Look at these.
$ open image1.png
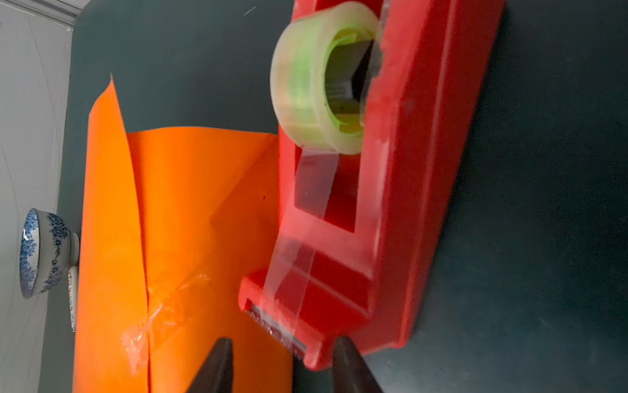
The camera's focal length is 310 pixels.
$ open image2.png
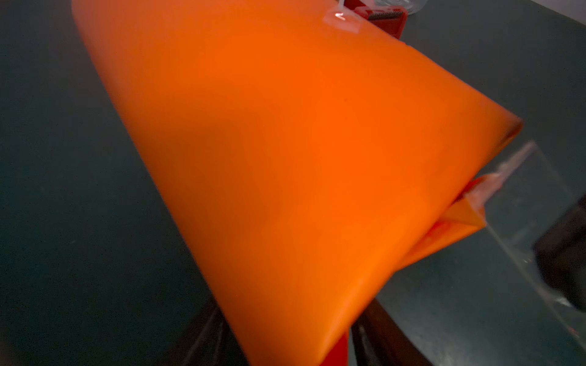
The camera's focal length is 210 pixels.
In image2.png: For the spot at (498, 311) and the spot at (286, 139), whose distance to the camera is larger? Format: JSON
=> {"value": "spot at (498, 311)"}
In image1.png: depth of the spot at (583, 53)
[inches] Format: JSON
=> {"value_in": 4.9}
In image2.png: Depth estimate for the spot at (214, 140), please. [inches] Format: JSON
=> {"value_in": 2.7}
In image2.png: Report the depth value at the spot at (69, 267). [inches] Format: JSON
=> {"value_in": 4.4}
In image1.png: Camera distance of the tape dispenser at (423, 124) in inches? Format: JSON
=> {"value_in": 4.2}
